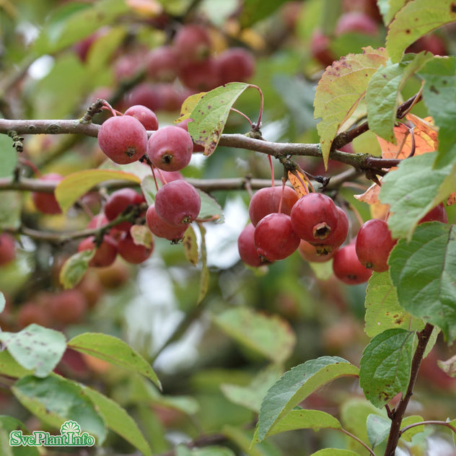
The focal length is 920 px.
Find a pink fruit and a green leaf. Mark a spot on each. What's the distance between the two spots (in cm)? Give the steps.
Pink fruit: pixel (123, 139), depth ~ 38.8 cm
Green leaf: pixel (343, 92), depth ~ 40.9 cm
Gap in the image plane ~ 9.8 cm
Depth gap = 40.9 - 38.8 = 2.1 cm
Straight-line distance = sqrt(gap in the image plane**2 + depth gap**2) = sqrt(9.8**2 + 2.1**2) = 10.0 cm
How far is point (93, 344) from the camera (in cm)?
42.0
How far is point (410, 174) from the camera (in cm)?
35.1
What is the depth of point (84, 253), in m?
0.493
